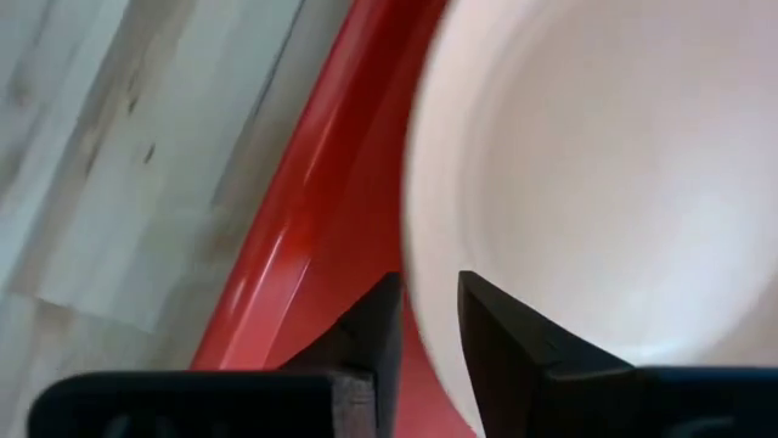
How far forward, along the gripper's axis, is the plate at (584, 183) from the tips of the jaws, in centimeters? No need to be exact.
Still 6 cm.

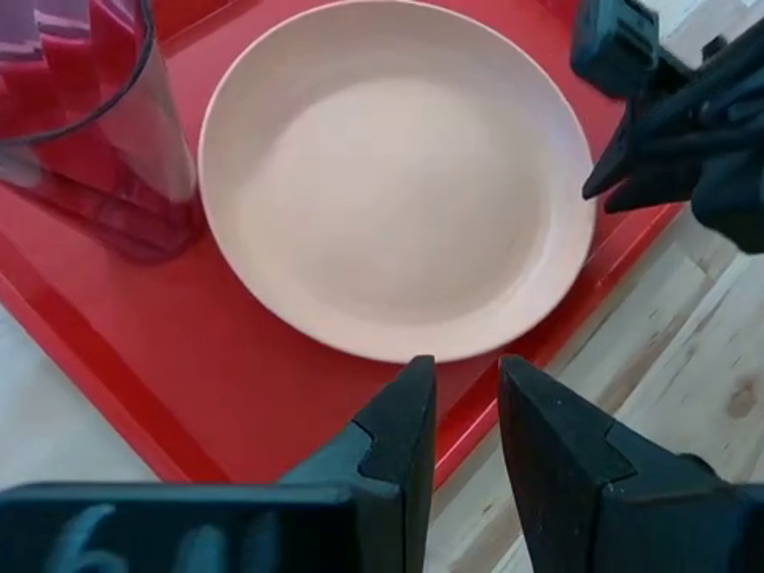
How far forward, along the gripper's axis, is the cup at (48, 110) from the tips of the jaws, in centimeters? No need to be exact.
Still 14 cm.

